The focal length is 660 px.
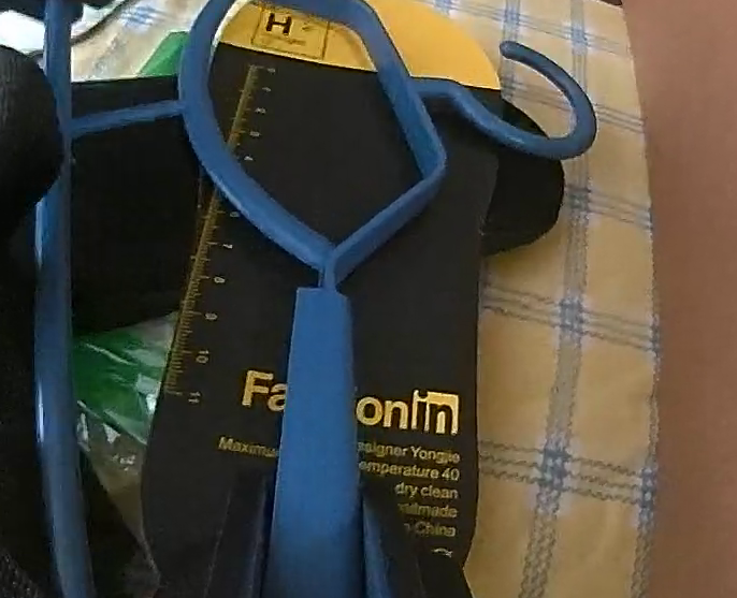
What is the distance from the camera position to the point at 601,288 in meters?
0.19

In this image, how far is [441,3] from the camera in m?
0.26

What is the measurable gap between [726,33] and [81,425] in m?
0.20

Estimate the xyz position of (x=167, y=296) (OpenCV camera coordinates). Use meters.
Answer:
(-0.048, -0.001, 0.152)

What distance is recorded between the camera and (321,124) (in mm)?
183

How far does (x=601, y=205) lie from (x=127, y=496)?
0.17m

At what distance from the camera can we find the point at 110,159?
17.1 cm

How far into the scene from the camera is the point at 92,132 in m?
0.17

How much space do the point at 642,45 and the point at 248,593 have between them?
0.825ft

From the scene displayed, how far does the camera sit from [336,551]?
10.5 centimetres

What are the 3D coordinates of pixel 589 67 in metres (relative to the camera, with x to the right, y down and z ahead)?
(0.091, -0.094, 0.247)

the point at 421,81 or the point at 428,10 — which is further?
the point at 428,10

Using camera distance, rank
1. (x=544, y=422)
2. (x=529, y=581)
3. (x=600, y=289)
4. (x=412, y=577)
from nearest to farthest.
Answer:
(x=412, y=577), (x=529, y=581), (x=544, y=422), (x=600, y=289)

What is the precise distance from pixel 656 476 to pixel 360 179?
11.1 cm

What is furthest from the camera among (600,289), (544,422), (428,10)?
(428,10)

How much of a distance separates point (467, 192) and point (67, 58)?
0.397 ft

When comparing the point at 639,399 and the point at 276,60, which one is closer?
the point at 639,399

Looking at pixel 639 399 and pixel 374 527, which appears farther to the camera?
pixel 639 399

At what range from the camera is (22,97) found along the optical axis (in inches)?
4.85

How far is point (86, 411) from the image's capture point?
140 millimetres

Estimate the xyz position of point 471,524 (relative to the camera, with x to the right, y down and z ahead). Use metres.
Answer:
(0.022, 0.046, 0.130)

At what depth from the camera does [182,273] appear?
0.15 metres

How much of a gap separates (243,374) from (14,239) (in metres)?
0.06
